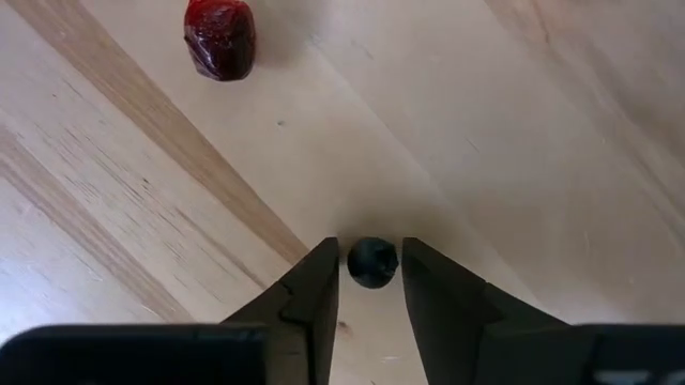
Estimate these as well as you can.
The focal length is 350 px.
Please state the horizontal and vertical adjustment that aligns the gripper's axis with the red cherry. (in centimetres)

4.2 cm left; 6.7 cm up

